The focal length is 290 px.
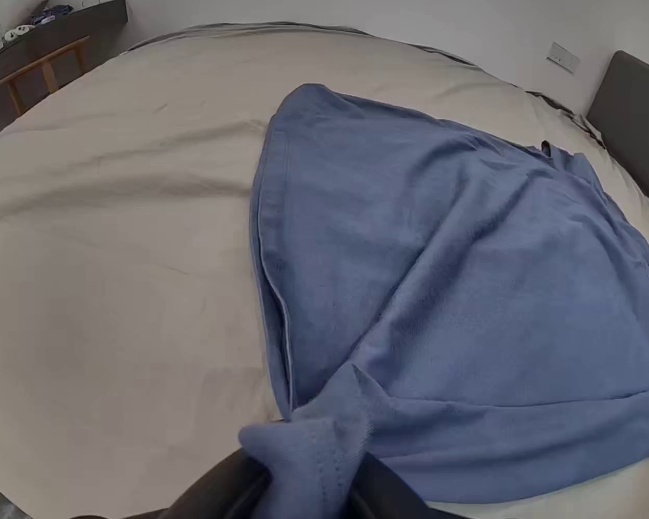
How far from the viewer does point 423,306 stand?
0.185 metres

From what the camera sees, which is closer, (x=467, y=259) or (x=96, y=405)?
(x=96, y=405)

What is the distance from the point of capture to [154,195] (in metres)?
0.230

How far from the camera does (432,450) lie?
0.126 m

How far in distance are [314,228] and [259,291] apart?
6.9 cm

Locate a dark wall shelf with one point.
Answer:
(39,49)

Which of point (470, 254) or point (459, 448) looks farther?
point (470, 254)

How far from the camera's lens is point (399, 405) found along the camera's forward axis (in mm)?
130

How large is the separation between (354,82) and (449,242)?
0.420 m

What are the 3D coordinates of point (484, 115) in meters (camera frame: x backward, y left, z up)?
(-0.517, -0.333, 0.305)

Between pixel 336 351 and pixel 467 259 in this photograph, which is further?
pixel 467 259

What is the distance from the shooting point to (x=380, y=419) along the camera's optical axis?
0.124 meters

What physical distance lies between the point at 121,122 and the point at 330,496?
477mm

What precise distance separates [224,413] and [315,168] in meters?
0.225

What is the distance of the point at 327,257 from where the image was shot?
20.5 centimetres

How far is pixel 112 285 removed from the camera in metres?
0.169

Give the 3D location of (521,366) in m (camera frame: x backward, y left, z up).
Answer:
(-0.170, -0.141, -0.070)

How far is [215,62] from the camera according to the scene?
21.10 inches
